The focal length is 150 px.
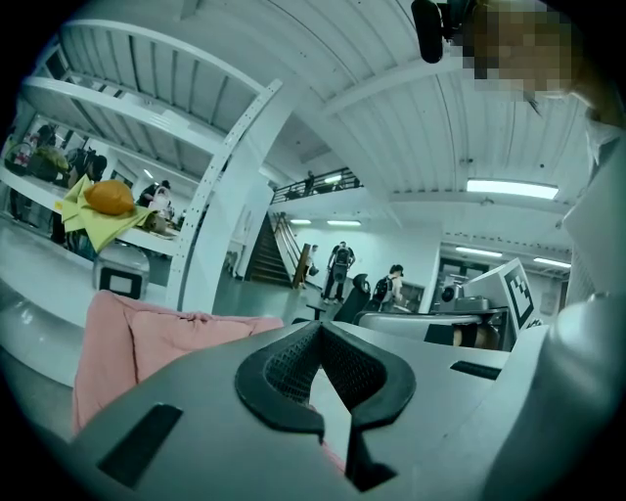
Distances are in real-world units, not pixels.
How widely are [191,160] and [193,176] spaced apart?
28.4 cm

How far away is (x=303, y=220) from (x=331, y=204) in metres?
1.271

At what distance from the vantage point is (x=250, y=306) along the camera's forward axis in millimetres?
2263

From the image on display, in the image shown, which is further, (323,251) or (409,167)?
(323,251)

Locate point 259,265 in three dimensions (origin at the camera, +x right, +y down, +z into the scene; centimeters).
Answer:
(-131.2, 37.5, 330.2)

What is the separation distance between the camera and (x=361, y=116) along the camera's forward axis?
134.2cm

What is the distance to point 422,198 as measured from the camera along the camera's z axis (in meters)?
2.183

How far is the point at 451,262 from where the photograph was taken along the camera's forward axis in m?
3.700

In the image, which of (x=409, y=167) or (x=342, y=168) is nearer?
(x=409, y=167)

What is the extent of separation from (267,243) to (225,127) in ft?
10.262

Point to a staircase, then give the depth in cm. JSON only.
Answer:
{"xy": [267, 256], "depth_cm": 360.2}

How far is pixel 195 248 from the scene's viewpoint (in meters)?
0.787

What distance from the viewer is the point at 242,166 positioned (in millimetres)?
907

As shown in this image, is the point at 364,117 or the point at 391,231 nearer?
the point at 364,117

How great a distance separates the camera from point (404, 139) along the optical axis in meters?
1.420

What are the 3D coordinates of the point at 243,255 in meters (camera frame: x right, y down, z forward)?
(-1.504, 0.131, 2.863)

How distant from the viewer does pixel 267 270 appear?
3.414 m

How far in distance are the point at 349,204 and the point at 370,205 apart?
53.8 centimetres
